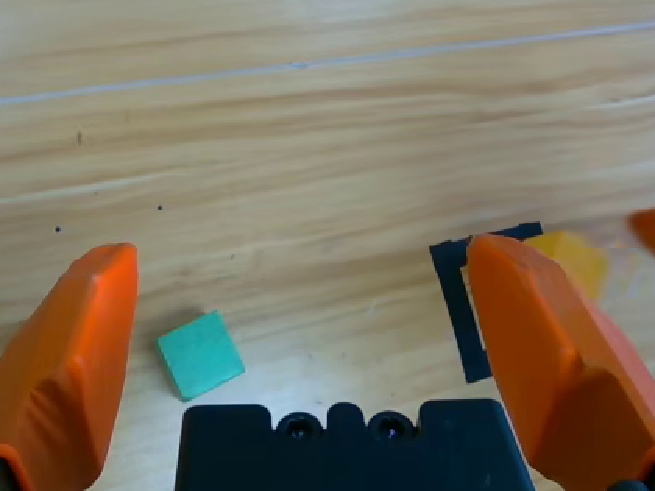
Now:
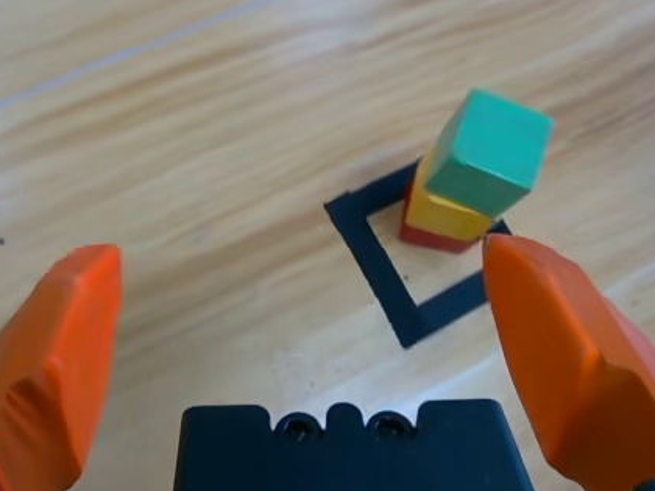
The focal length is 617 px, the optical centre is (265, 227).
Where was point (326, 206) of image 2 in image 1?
[431, 248]
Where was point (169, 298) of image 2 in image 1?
[294, 295]
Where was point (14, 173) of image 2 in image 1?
[182, 149]
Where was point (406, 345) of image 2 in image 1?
[469, 379]
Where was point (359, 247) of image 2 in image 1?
[449, 289]
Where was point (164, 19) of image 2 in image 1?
[331, 43]
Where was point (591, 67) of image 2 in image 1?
[653, 186]
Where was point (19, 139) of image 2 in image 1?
[190, 118]
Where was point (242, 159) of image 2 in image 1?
[373, 189]
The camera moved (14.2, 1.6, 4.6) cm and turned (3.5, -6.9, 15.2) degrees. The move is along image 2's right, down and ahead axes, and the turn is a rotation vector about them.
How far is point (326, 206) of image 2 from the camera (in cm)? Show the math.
Match in image 1: (431, 248)
Lens distortion: small
With the camera's turn undone = (431, 248) rotated by (-3.5, 6.9, -15.2) degrees = (518, 231)
Shift in x = 518 - 326 = 192 px
Pixels from centre = 518 - 265 = 253 px
Depth = (focal length · move right - pixels from centre · move ahead) / shift = (617 · 14.2 - 253 · 4.6) / 192 = (8761.4 - 1163.8) / 192 = 7597.6 / 192 = 39.6 cm
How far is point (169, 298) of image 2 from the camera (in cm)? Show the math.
Match in image 1: (294, 295)
Lens distortion: small
With the camera's turn undone = (294, 295) rotated by (-3.5, 6.9, -15.2) degrees = (391, 314)
Shift in x = 391 - 169 = 222 px
Pixels from centre = 391 - 265 = 126 px
Depth = (focal length · move right - pixels from centre · move ahead) / shift = (617 · 14.2 - 126 · 4.6) / 222 = (8761.4 - 579.6) / 222 = 8181.8 / 222 = 36.9 cm
